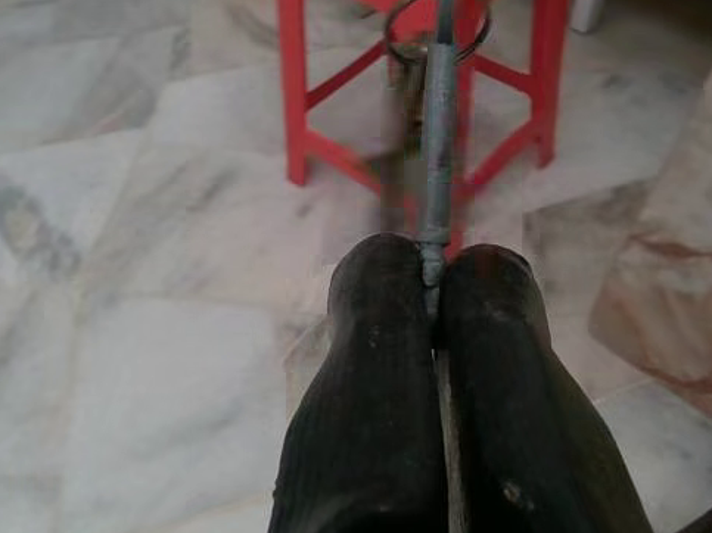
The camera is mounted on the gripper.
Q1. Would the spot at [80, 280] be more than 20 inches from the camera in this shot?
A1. yes

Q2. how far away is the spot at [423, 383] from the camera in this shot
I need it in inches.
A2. 2.6

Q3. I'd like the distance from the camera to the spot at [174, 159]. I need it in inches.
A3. 41.9

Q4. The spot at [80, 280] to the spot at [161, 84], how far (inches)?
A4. 18.2

